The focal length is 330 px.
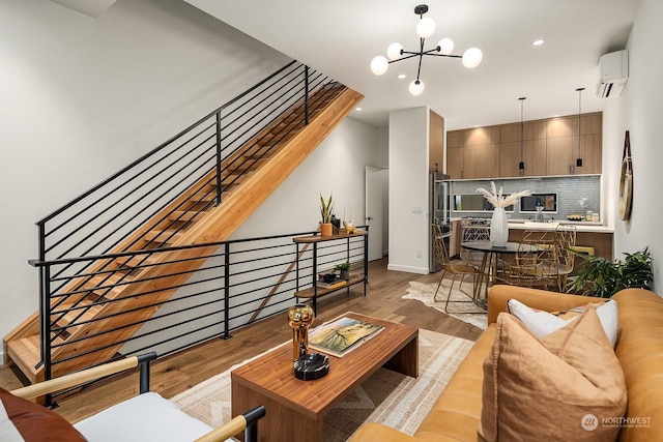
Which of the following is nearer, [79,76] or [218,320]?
[79,76]

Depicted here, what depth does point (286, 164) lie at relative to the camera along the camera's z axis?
12.0 feet

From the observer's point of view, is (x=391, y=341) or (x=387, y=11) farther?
(x=387, y=11)

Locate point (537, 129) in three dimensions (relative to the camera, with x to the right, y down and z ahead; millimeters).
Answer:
(4045, -1793, 6586)

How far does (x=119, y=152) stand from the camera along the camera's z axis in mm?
3250

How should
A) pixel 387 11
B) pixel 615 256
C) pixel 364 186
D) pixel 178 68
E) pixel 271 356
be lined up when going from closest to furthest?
pixel 271 356
pixel 387 11
pixel 178 68
pixel 615 256
pixel 364 186

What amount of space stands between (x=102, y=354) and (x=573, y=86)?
6272 mm

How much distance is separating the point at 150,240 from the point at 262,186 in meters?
1.17

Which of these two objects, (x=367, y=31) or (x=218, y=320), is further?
(x=218, y=320)

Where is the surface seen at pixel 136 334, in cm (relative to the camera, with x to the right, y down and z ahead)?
(-200, 116, 342)

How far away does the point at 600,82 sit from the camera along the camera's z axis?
139 inches

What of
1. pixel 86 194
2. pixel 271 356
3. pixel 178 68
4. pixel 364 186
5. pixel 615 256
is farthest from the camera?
pixel 364 186

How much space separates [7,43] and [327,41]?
8.71ft

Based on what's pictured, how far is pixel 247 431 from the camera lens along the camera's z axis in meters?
1.06

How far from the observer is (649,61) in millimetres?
2500

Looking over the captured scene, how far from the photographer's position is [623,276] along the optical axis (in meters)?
2.38

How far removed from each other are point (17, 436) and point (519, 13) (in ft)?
12.8

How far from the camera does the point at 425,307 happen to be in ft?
12.9

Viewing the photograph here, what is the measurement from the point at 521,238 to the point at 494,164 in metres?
2.12

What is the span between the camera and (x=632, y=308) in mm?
1383

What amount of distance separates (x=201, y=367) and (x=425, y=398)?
5.39ft

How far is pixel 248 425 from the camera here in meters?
1.03

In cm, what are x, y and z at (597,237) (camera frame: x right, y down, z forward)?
(391, 24, 493)
